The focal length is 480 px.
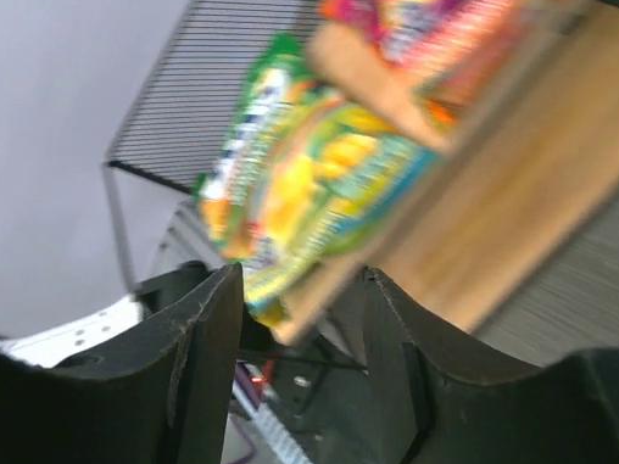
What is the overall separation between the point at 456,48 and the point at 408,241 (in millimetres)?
231

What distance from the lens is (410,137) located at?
0.765 ft

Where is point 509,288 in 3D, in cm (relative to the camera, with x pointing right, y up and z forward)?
(14.2, -4.0, 33.9)

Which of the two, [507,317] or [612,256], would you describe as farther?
[507,317]

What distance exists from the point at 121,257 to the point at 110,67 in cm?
28.2

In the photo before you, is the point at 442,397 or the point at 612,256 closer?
the point at 442,397

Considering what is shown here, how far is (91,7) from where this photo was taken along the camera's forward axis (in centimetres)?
56.7

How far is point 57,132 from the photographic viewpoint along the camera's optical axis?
60.5cm

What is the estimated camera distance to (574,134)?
13.01 inches

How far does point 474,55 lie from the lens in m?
0.195

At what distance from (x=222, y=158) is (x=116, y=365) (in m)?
0.254

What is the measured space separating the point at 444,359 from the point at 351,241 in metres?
0.158

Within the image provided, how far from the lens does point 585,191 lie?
0.317 m

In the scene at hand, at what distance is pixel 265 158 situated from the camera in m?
0.278

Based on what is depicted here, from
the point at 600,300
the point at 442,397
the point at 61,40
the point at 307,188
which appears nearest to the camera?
the point at 442,397

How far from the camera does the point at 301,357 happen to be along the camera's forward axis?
1.577 ft

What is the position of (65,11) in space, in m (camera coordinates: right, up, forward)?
(-0.290, 0.262, 0.555)

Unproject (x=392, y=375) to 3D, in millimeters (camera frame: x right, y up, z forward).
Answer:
(17, -29, 97)

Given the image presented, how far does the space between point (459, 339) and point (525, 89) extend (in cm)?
33.5

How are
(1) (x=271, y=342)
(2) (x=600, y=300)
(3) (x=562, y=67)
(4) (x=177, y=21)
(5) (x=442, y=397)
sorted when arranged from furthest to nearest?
(4) (x=177, y=21) > (1) (x=271, y=342) > (3) (x=562, y=67) > (2) (x=600, y=300) > (5) (x=442, y=397)

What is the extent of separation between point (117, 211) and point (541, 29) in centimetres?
62.8

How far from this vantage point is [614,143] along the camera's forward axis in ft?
1.020

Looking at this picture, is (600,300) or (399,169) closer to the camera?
(399,169)
